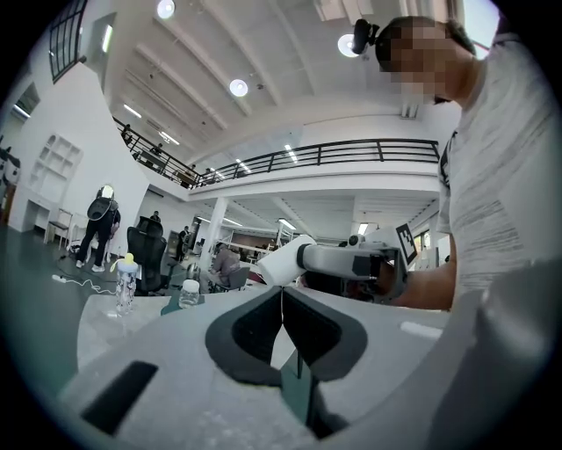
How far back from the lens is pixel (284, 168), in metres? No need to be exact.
I'd estimate 3.19 m.
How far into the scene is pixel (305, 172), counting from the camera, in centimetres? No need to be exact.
Pixel (305, 172) sits about 254 cm away.
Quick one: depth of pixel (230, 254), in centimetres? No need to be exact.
222 cm from the camera.
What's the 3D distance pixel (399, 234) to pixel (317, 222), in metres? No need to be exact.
Best guess: 4.80 m.
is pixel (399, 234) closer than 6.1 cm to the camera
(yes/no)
no
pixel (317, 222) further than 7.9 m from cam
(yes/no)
no
